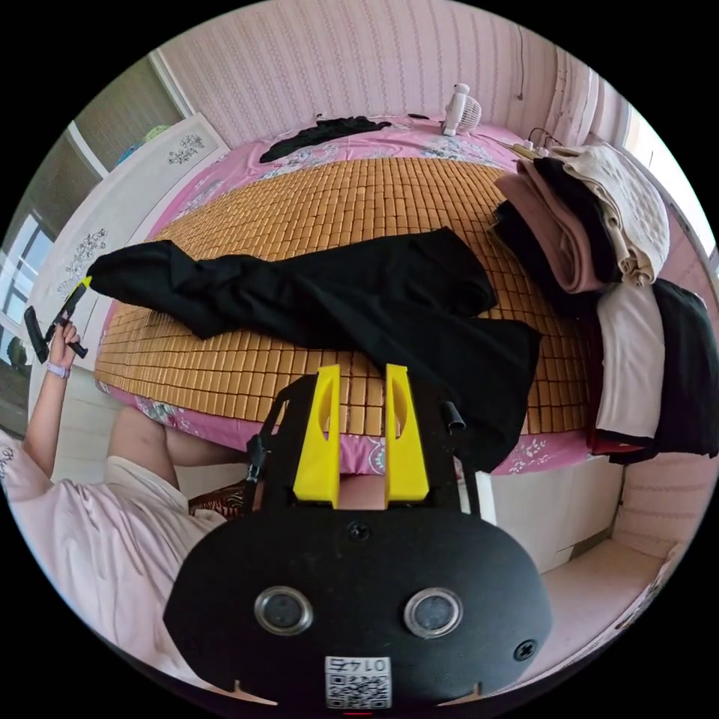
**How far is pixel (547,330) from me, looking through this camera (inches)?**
11.7

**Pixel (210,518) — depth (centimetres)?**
26.6

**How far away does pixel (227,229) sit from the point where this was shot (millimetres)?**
521

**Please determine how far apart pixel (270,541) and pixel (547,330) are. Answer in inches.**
18.4

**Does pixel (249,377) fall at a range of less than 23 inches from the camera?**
Yes.

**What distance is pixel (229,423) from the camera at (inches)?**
13.6

